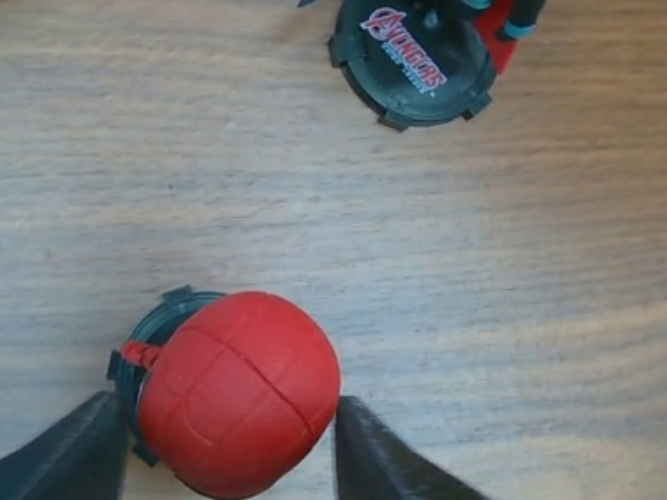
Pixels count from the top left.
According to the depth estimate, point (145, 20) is 206 mm from the camera.
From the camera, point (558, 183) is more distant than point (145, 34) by 31 mm.
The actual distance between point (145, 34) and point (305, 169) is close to 63 mm.
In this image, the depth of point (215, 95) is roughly 210 mm.
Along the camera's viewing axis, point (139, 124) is 204 mm out.
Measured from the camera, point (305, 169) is 215 mm away.
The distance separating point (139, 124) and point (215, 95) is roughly 25 mm.
